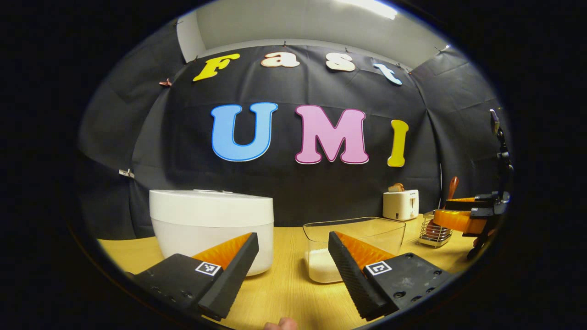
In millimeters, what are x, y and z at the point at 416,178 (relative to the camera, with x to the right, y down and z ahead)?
(695, 61, 615)

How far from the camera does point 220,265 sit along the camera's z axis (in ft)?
0.234

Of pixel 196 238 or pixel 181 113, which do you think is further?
pixel 181 113

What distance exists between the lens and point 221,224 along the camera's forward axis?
176mm

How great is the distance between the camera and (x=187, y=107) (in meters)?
0.593

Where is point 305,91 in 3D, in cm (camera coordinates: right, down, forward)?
(5.9, -44.5, 64.0)

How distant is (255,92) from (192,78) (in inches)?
23.08

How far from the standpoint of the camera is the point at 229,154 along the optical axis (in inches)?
23.59

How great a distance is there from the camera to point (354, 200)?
0.654 meters

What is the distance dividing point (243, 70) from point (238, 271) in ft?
3.257

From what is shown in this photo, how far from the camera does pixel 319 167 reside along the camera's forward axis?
635 millimetres

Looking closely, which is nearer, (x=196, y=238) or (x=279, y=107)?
(x=196, y=238)

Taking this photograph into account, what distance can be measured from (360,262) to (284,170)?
0.565 metres

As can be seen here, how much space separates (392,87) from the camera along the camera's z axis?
0.605 metres

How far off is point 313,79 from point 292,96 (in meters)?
0.186

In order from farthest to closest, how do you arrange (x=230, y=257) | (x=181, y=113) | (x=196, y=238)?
1. (x=181, y=113)
2. (x=196, y=238)
3. (x=230, y=257)

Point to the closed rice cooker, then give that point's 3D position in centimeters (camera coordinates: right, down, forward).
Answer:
(212, 227), at (-11.4, 9.1, 16.8)

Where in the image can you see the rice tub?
[322, 264]

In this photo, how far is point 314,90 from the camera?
0.641 meters
